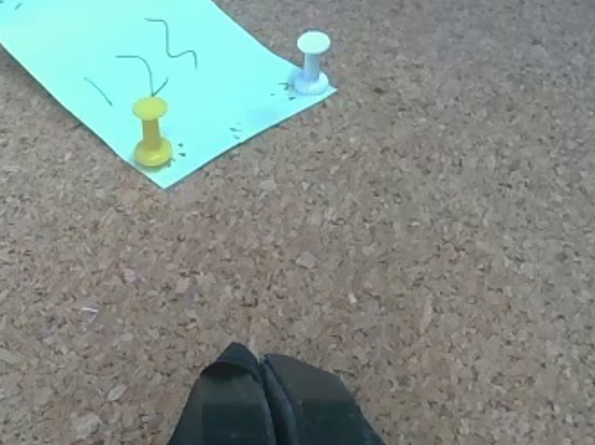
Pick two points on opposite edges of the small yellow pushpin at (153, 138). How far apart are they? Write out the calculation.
True size: about 1.4 cm
Edges: (152, 96), (154, 168)
Size in the image = sqrt((154 - 152)^2 + (168 - 96)^2) = 72 px
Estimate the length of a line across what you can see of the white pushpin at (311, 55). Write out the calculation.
True size: about 1.3 cm
Edges: (311, 31), (311, 94)
Size in the image = 94 - 31 = 63 px
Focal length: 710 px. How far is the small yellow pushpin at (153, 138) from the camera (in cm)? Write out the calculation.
Depth = focal length * true size / size in the image = 710 * 1.4 / 72 = 13.8 cm
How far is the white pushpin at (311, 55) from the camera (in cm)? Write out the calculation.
Depth = focal length * true size / size in the image = 710 * 1.3 / 63 = 14.7 cm
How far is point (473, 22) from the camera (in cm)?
17.4
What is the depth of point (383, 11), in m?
0.18
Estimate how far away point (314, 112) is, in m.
0.15
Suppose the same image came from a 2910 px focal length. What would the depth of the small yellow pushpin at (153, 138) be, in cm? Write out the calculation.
Depth = focal length * true size / size in the image = 2910 * 1.4 / 72 = 56.6 cm
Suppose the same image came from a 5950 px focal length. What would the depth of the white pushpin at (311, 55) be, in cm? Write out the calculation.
Depth = focal length * true size / size in the image = 5950 * 1.3 / 63 = 122.8 cm
